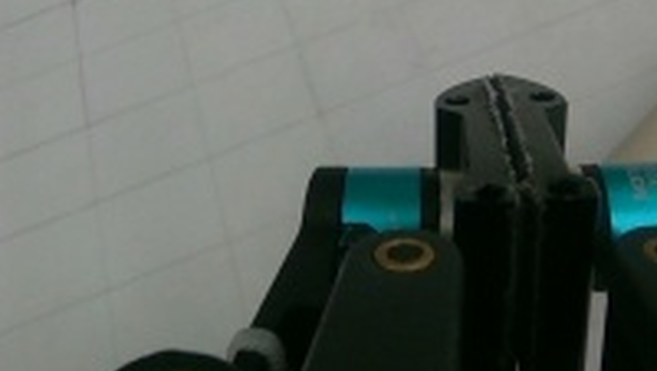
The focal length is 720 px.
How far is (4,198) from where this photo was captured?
0.506ft

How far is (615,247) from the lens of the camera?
68mm

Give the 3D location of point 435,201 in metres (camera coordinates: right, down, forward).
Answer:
(0.013, 0.002, 0.082)

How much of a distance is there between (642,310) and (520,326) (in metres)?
0.019

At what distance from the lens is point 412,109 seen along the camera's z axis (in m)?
0.138

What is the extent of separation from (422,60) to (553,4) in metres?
0.030

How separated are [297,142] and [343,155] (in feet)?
0.033

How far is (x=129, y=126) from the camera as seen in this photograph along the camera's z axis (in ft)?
0.506

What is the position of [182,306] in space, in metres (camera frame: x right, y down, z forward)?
(-0.025, 0.021, 0.132)

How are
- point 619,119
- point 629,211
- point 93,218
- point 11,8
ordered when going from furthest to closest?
point 11,8 > point 93,218 > point 619,119 > point 629,211

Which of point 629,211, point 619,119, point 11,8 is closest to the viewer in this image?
point 629,211

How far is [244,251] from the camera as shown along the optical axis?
13.4 centimetres

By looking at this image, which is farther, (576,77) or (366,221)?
(576,77)

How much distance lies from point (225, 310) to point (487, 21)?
0.076 meters

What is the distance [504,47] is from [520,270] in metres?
0.073

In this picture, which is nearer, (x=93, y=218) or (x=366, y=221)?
(x=366, y=221)

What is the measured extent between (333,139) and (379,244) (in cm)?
7.0

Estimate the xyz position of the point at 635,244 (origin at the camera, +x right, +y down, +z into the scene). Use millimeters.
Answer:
(30, 6, 67)

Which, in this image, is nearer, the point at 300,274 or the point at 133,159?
the point at 300,274

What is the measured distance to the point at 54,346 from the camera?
0.136 metres

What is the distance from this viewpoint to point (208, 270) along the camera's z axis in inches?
5.28

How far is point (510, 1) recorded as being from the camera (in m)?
0.143

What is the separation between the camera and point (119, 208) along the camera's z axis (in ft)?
0.477
